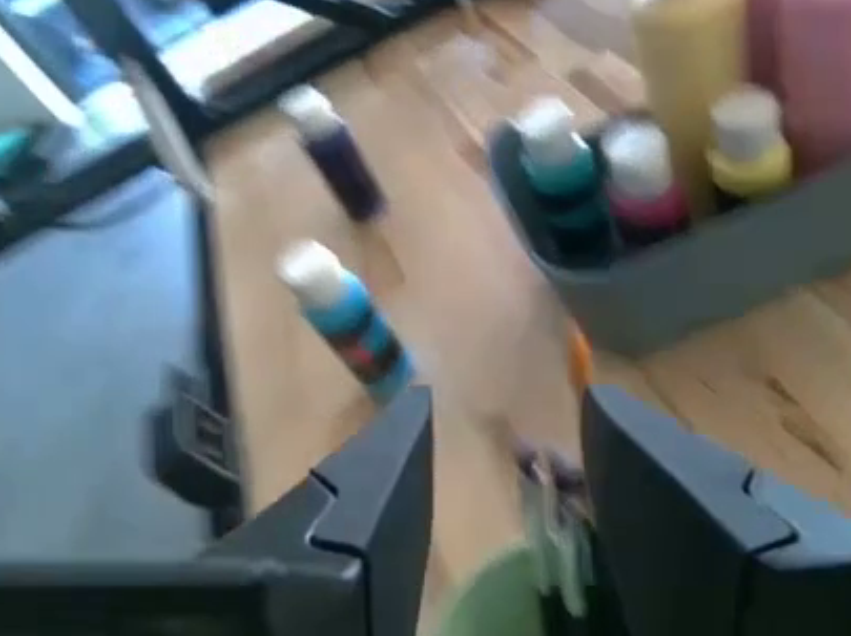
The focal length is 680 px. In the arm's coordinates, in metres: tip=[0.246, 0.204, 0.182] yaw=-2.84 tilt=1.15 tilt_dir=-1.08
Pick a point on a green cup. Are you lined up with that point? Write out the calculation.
Green cup: at (484, 618)
Where the gripper would land, going straight down: below the image
Offset right in the image ~ -0.046 m
Offset up in the image ~ 0.003 m
Image right, in the arm's axes = (cos(yaw), sin(yaw)) = (cos(-2.84), sin(-2.84)) = (-0.955, -0.297)
Image up, in the arm's axes = (-sin(yaw), cos(yaw)) = (0.297, -0.955)
Move = offset right * image right + offset up * image up = -0.046 * (-0.955, -0.297) + 0.003 * (0.297, -0.955) = (0.045, 0.011) m
New position = tip + move = (0.246, 0.204) + (0.045, 0.011) = (0.291, 0.215) m
Length of the move = sqrt(0.045**2 + 0.011**2) = 0.046 m
Lined up (within 0.02 m)? 0.046 >= 0.02, so no
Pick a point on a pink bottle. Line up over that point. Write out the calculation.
Pink bottle: at (841, 19)
Where the gripper would land, going straight down: below the image
Offset right in the image ~ 0.118 m
Offset up in the image ~ 0.199 m
Image right, in the arm's axes = (cos(yaw), sin(yaw)) = (cos(-2.84), sin(-2.84)) = (-0.955, -0.297)
Image up, in the arm's axes = (-sin(yaw), cos(yaw)) = (0.297, -0.955)
Move = offset right * image right + offset up * image up = 0.118 * (-0.955, -0.297) + 0.199 * (0.297, -0.955) = (-0.054, -0.225) m
New position = tip + move = (0.246, 0.204) + (-0.054, -0.225) = (0.192, -0.021) m
Length of the move = sqrt((-0.054)**2 + (-0.225)**2) = 0.231 m
Lined up to begin with (within 0.02 m)? 0.231 >= 0.02, so no
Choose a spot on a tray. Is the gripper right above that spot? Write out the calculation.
Tray: at (778, 238)
Where the gripper would land, going straight down: below the image
Offset right in the image ~ 0.078 m
Offset up in the image ~ 0.163 m
Image right, in the arm's axes = (cos(yaw), sin(yaw)) = (cos(-2.84), sin(-2.84)) = (-0.955, -0.297)
Image up, in the arm's axes = (-sin(yaw), cos(yaw)) = (0.297, -0.955)
Move = offset right * image right + offset up * image up = 0.078 * (-0.955, -0.297) + 0.163 * (0.297, -0.955) = (-0.026, -0.179) m
New position = tip + move = (0.246, 0.204) + (-0.026, -0.179) = (0.220, 0.025) m
Length of the move = sqrt((-0.026)**2 + (-0.179)**2) = 0.181 m
Lined up (within 0.02 m)? 0.181 >= 0.02, so no
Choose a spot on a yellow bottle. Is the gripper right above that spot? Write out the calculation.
Yellow bottle: at (694, 28)
Where the gripper would land, going straight down: below the image
Offset right in the image ~ 0.067 m
Offset up in the image ~ 0.219 m
Image right, in the arm's axes = (cos(yaw), sin(yaw)) = (cos(-2.84), sin(-2.84)) = (-0.955, -0.297)
Image up, in the arm's axes = (-sin(yaw), cos(yaw)) = (0.297, -0.955)
Move = offset right * image right + offset up * image up = 0.067 * (-0.955, -0.297) + 0.219 * (0.297, -0.955) = (0.001, -0.229) m
New position = tip + move = (0.246, 0.204) + (0.001, -0.229) = (0.247, -0.025) m
Length of the move = sqrt(0.001**2 + (-0.229)**2) = 0.229 m
Lined up (within 0.02 m)? 0.229 >= 0.02, so no
